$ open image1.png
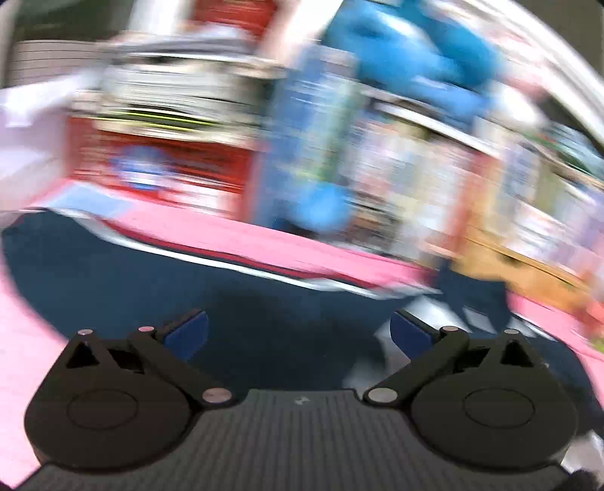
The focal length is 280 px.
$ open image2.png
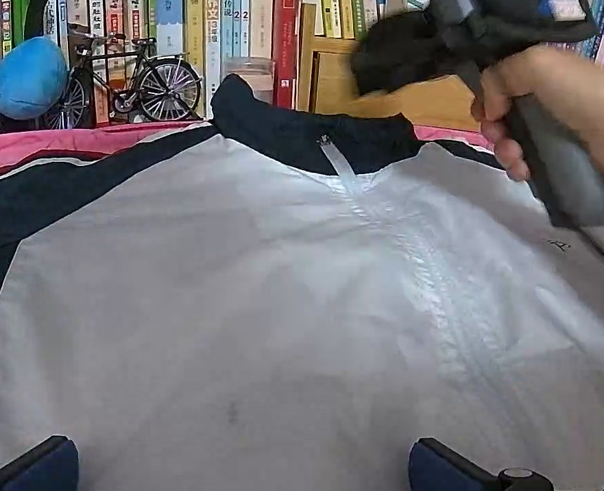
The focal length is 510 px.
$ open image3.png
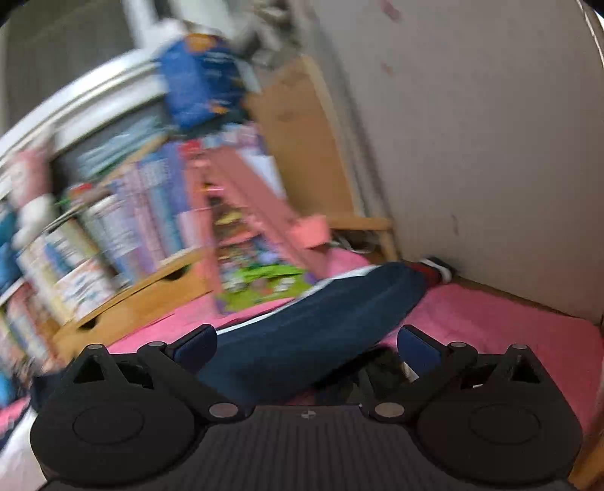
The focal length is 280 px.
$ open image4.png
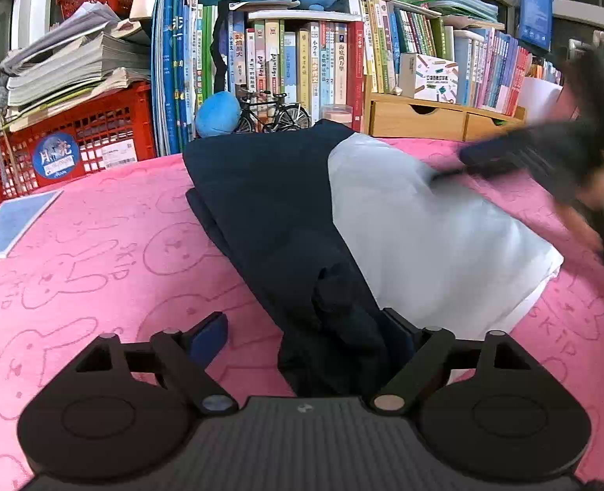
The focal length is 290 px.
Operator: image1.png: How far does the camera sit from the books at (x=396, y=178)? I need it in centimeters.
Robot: 42.4 cm
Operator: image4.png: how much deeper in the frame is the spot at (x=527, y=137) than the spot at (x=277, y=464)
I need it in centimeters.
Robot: 9.3 cm
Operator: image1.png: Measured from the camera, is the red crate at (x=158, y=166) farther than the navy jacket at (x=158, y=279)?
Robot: yes
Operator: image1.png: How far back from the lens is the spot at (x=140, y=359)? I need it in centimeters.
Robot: 7.2 cm
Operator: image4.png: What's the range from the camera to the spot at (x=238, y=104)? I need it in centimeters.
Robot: 39.0 cm
